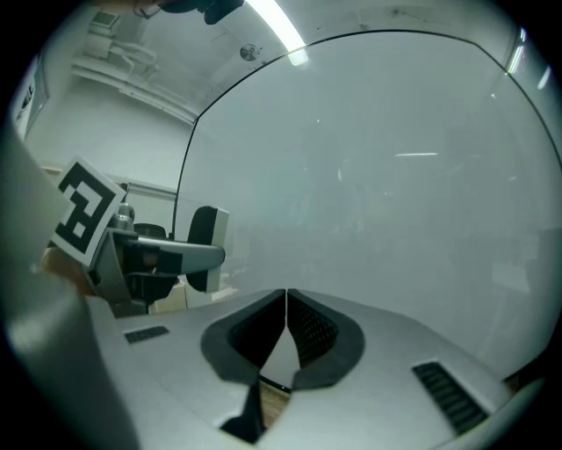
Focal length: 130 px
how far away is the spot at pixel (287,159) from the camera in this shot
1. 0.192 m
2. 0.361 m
1.
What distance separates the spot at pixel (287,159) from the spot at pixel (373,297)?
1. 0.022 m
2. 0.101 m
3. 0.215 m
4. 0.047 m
3.
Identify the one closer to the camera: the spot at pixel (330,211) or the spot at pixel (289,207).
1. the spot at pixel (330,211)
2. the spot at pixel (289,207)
1.
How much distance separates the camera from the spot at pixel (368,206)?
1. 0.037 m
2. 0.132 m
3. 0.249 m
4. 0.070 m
2.
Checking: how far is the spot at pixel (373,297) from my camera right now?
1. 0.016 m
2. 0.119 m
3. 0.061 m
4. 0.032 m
2.
